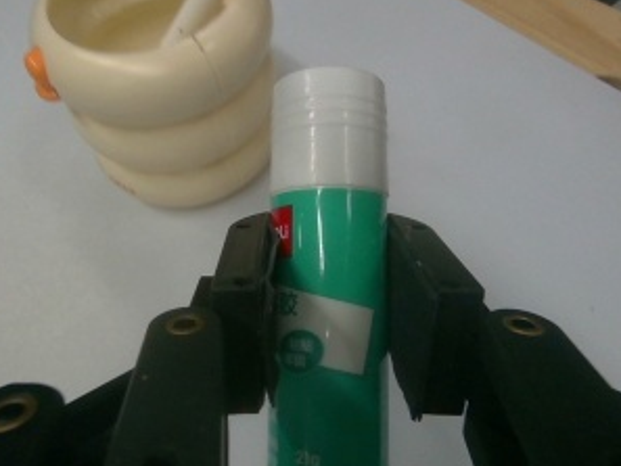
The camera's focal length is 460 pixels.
Please tell me the depth of the spot at [609, 21] as seen from the camera. Give it in millimetres.
About 345 mm.
Please tell me the depth of the spot at [381, 324] as seen from the camera. Give it in millimetres.
About 80 mm.
Please tell me the depth of the green glue stick at [331, 262] as seen from the camera. Give it in millimetres.
About 78 mm.
Please tell me the depth of the spot at [300, 308] as seen from the camera. Give it in millimetres.
About 79 mm.
Please tell me the depth of the cream ringed pot at [157, 90] as seen from the camera. Give it in millimetres.
About 167 mm.
Please tell me the depth of the spot at [611, 210] as seen from the camera. Give it in millimetres.
About 247 mm.
Tell me the distance from the camera to the spot at [385, 57]. Give it in millimetres.
About 299 mm.
